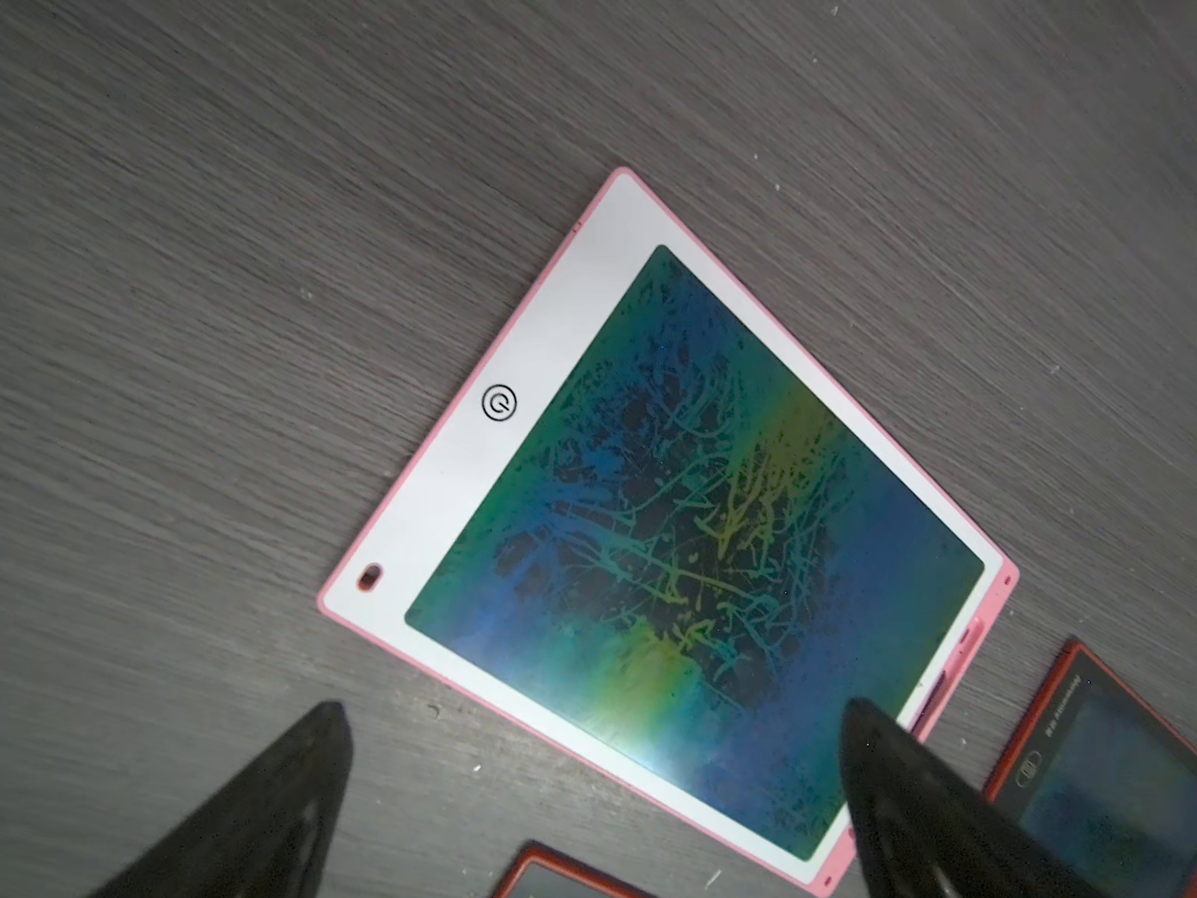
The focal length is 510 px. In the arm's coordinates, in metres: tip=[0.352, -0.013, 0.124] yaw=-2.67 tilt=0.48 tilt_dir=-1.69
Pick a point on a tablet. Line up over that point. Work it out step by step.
Tablet: pixel (659, 549)
Where the gripper would land: (500, 565)
Error right in the picture: about 0.067 m
Error up in the picture: about 0.001 m
Picture right, in the arm's axes = (cos(yaw), sin(yaw)) = (cos(-2.67), sin(-2.67)) = (-0.891, -0.454)
Picture up, in the arm's axes = (-sin(yaw), cos(yaw)) = (0.454, -0.891)
Move = error right * picture right + error up * picture up = 0.067 * (-0.891, -0.454) + 0.001 * (0.454, -0.891) = (-0.059, -0.031) m
Goal = tip + move = (0.352, -0.013) + (-0.059, -0.031) = (0.293, -0.044) m
Distance to move = sqrt((-0.059)^2 + (-0.031)^2) = 0.067 m
Lined up to begin with (within 0.02 m)? 0.067 >= 0.02, so no
